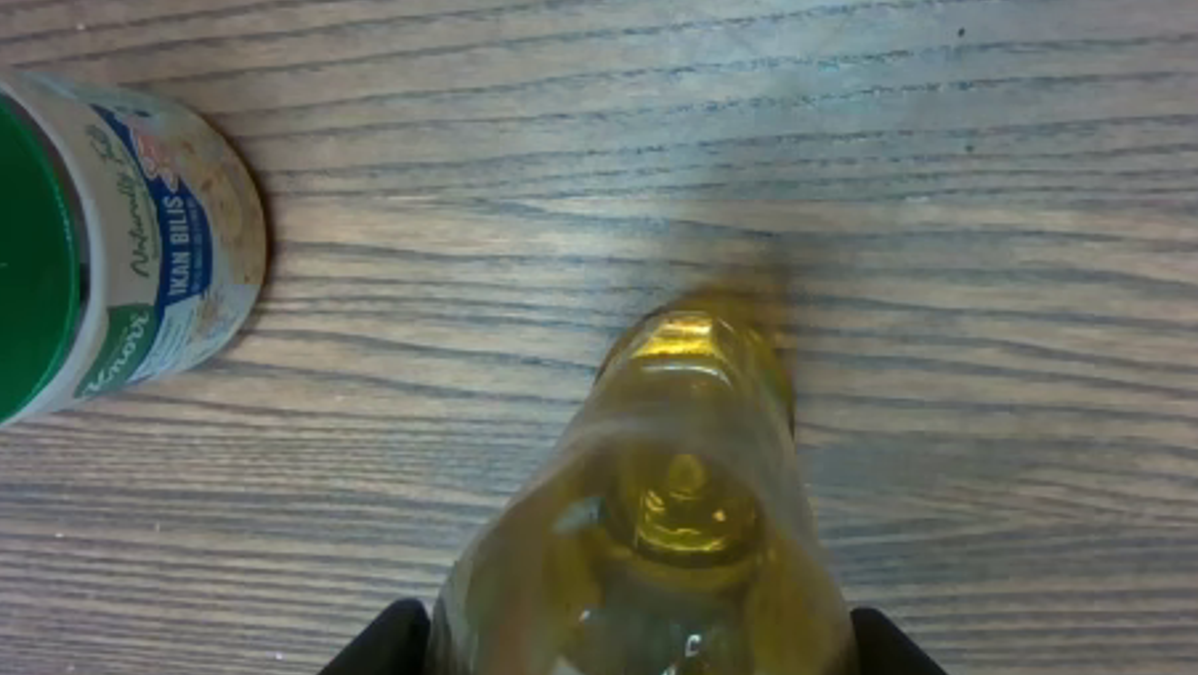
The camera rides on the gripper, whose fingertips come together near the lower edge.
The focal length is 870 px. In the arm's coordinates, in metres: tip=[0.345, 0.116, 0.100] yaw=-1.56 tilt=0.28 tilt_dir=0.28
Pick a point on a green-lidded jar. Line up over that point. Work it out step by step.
Green-lidded jar: at (46, 235)
Where the gripper would land: (698, 412)
Offset right in the picture ≈ -0.102 m
Offset up in the picture ≈ 0.043 m
Picture right, in the arm's axes = (cos(yaw), sin(yaw)) = (cos(-1.56), sin(-1.56)) = (0.011, -1.000)
Picture up, in the arm's axes = (-sin(yaw), cos(yaw)) = (1.000, 0.011)
Move = offset right × picture right + offset up × picture up = -0.102 × (0.011, -1.000) + 0.043 × (1.000, 0.011) = (0.042, 0.102) m
Target = tip + move = (0.345, 0.116) + (0.042, 0.102) = (0.387, 0.218) m
Length of the move = √(0.042² + 0.102²) = 0.110 m
Already lined up (within 0.02 m)? 0.110 ≥ 0.02, so no
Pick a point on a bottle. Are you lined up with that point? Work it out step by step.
Bottle: at (644, 671)
Where the gripper would land: (698, 412)
Offset right in the picture ≈ 0.000 m
Offset up in the picture ≈ 0.008 m, after correcting for the viewing angle (in raw pixels, the point is below the landing spot)
Picture right, in the arm's axes = (cos(yaw), sin(yaw)) = (cos(-1.56), sin(-1.56)) = (0.011, -1.000)
Picture up, in the arm's axes = (-sin(yaw), cos(yaw)) = (1.000, 0.011)
Move = offset right × picture right + offset up × picture up = 0.000 × (0.011, -1.000) + 0.008 × (1.000, 0.011) = (0.008, 0.000) m
Target = tip + move = (0.345, 0.116) + (0.008, 0.000) = (0.353, 0.116) m
Length of the move = √(0.008² + 0.000²) = 0.008 m
Lined up (within 0.02 m)? 0.008 < 0.02, so yes
